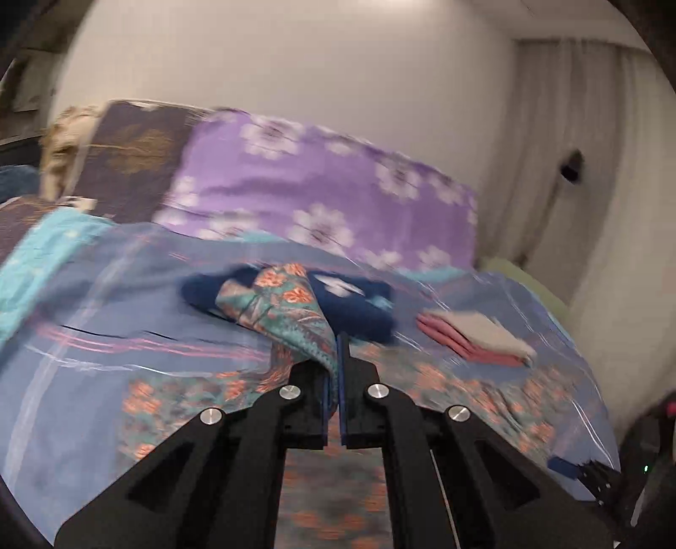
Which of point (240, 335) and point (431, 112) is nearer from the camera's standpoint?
point (240, 335)

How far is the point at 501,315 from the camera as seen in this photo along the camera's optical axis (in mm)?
759

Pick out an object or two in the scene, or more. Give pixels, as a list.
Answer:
- turquoise blanket (38,262)

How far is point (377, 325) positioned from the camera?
0.398m

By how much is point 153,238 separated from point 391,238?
90.0 centimetres

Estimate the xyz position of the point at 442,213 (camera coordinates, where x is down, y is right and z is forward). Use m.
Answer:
(-0.307, 0.539, 1.218)

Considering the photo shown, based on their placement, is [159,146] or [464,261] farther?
[464,261]

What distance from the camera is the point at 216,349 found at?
32.4 cm

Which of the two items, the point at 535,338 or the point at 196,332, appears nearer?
the point at 196,332

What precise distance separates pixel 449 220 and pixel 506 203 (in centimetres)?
52.1

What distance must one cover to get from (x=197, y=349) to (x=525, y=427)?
51.8 centimetres

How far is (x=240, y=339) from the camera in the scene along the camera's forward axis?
0.373m

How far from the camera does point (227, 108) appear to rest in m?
0.875

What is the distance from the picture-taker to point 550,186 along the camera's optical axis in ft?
3.369

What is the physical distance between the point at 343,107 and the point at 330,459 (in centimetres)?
127.7

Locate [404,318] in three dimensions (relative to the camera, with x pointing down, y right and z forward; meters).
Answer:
(0.116, 0.181, 0.664)

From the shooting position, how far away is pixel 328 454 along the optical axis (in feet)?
0.736

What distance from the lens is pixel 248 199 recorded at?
0.888m
